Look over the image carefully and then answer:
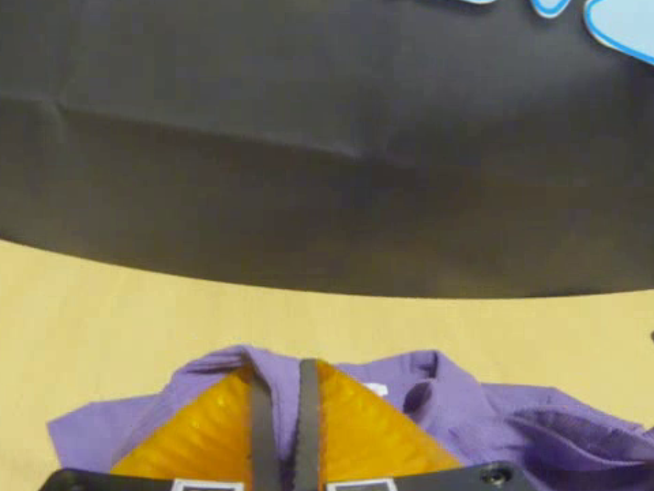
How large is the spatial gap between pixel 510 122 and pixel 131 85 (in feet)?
1.373

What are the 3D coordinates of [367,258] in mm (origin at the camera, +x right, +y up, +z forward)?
(49, -19, 530)

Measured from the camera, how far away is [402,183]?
475 mm

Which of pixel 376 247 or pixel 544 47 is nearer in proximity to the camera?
pixel 544 47

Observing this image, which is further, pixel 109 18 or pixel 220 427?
pixel 109 18

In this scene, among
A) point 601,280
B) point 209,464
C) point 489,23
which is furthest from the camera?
point 601,280

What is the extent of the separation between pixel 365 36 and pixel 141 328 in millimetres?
401

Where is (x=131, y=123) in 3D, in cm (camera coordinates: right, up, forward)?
(-20.8, 14.2, 41.2)

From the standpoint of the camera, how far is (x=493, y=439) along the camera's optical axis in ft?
1.003

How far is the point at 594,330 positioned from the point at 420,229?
0.336 m

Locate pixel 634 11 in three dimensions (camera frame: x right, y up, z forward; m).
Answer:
(0.399, 0.294, 0.366)

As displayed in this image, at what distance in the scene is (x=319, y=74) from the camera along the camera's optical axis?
0.402m

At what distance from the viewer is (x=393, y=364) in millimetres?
416

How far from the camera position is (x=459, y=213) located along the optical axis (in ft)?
1.655

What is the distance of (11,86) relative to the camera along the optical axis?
37.1 centimetres

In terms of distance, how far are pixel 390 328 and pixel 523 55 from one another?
1.238 ft

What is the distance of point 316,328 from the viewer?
1.548ft

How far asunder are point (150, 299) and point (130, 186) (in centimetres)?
14.7

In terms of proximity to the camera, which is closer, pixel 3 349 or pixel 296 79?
pixel 3 349

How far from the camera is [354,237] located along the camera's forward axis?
1.676 ft

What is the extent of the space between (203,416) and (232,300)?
15.09 inches

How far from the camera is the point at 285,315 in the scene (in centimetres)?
47.8

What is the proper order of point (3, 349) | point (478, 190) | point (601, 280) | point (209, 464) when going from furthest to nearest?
1. point (601, 280)
2. point (478, 190)
3. point (3, 349)
4. point (209, 464)
